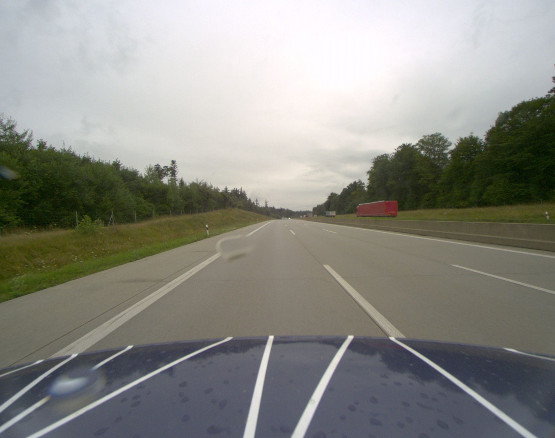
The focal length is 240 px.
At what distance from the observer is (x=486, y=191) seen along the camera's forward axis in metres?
49.1

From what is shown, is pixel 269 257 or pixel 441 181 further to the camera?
pixel 441 181

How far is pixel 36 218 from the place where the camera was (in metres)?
22.9

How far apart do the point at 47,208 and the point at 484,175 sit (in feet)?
253

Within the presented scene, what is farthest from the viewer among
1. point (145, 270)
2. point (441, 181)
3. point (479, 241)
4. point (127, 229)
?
point (441, 181)

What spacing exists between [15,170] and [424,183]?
8427 cm

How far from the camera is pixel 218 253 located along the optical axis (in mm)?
11022

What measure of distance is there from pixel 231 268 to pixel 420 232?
14414 mm

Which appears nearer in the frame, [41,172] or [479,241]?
[479,241]

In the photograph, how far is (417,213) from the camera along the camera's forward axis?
182 ft

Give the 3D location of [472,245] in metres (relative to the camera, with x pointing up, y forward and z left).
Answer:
(-1.23, 11.31, -9.18)

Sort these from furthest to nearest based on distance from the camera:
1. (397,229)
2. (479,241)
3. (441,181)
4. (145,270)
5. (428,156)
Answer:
(428,156), (441,181), (397,229), (479,241), (145,270)

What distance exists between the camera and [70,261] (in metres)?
9.91

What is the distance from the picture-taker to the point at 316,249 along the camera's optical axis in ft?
37.4

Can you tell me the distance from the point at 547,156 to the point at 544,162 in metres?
1.64

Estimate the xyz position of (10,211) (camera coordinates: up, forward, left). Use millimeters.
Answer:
(576, 18751, 21911)

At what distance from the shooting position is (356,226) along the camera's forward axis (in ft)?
97.7

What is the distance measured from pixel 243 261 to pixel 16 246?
30.5 feet

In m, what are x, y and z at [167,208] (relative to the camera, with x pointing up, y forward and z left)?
(2.28, 50.87, 24.16)

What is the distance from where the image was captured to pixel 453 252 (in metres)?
9.42

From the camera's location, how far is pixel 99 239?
1327 centimetres

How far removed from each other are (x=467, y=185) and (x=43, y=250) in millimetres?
73328

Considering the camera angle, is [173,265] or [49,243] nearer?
[173,265]
